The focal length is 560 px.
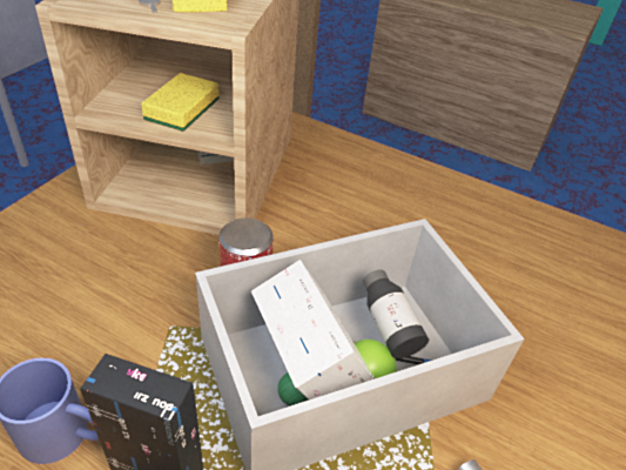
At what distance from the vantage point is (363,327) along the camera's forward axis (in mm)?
738

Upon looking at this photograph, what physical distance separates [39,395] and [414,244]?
18.97 inches

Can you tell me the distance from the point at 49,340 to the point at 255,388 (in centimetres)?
26.6

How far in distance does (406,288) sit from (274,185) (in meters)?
0.298

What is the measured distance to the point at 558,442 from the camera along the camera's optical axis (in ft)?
2.116

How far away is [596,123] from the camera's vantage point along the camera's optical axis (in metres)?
2.513

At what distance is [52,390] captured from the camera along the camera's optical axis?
1.991 feet

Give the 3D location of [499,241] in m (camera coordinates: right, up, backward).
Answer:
(0.291, -0.010, -0.890)

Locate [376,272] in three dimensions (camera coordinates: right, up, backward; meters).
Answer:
(0.076, -0.045, -0.679)

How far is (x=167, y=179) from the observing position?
0.915 m

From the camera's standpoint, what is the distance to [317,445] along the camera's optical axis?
0.575 m

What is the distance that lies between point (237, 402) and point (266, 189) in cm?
44.9

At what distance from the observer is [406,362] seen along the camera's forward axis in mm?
699

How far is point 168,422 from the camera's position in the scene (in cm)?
44.8
